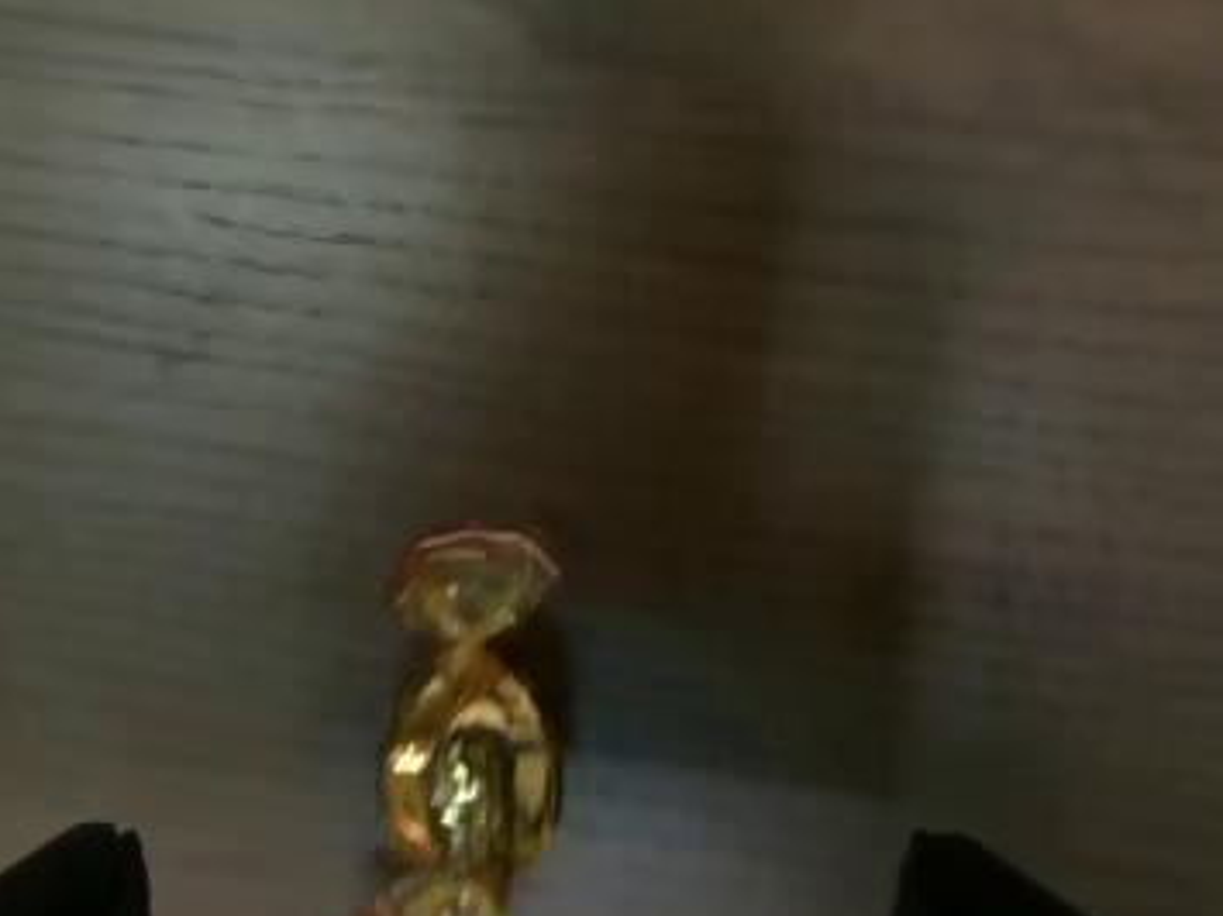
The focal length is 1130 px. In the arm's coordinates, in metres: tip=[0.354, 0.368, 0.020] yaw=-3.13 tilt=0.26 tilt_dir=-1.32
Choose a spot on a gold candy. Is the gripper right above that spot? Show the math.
Gold candy: pixel (466, 797)
Where the gripper would land: (550, 745)
Gap right in the image: about -0.008 m
Gap up in the image: about -0.005 m
Image right, in the arm's axes = (cos(yaw), sin(yaw)) = (cos(-3.13), sin(-3.13)) = (-1.000, -0.012)
Image up, in the arm's axes = (-sin(yaw), cos(yaw)) = (0.012, -1.000)
Move = gap right * image right + gap up * image up = -0.008 * (-1.000, -0.012) + (-0.005) * (0.012, -1.000) = (0.008, 0.005) m
New position = tip + move = (0.354, 0.368) + (0.008, 0.005) = (0.362, 0.373) m
Length of the move = sqrt(0.008^2 + 0.005^2) = 0.009 m
Lined up (within 0.02 m)? 0.009 < 0.02, so yes
